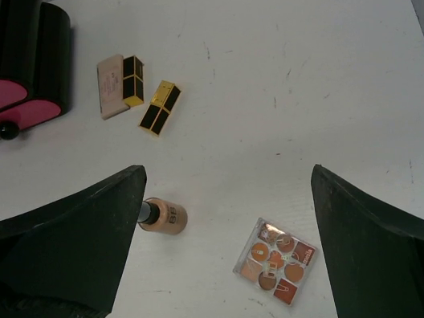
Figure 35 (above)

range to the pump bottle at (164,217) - 33 cm
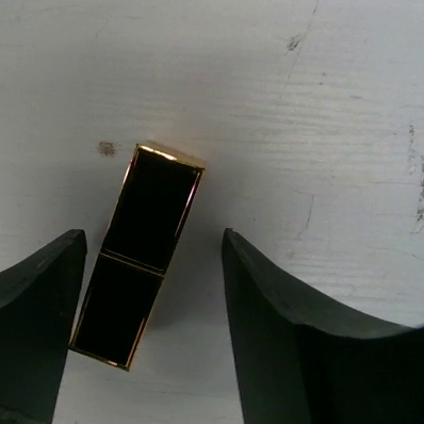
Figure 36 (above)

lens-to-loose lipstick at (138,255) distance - 13 cm
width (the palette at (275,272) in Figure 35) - 7 cm
